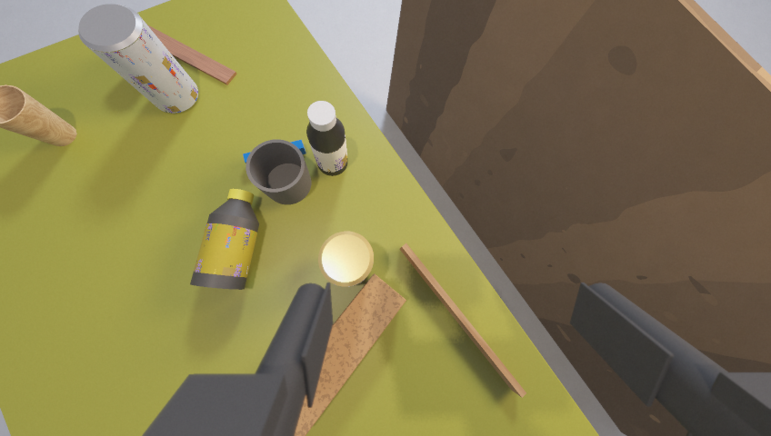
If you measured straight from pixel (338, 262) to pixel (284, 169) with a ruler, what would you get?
8.5 inches
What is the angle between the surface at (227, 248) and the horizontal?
25°
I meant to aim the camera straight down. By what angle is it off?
14°
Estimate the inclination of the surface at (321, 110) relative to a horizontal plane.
0°
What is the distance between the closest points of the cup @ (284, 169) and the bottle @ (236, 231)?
0.4 inches
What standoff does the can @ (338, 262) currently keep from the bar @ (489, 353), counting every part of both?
1.9 inches
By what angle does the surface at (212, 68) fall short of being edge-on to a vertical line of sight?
89°
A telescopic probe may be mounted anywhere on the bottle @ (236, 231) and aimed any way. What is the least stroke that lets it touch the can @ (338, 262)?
4.0 inches
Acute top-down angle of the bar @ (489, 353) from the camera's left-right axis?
52°
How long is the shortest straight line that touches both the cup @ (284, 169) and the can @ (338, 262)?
3.6 inches
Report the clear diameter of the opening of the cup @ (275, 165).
2.5 inches
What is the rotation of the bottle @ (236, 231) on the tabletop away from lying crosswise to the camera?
83°
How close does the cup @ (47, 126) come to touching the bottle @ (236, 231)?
9.6 inches
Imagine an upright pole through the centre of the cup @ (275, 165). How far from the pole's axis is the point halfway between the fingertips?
8.4 inches
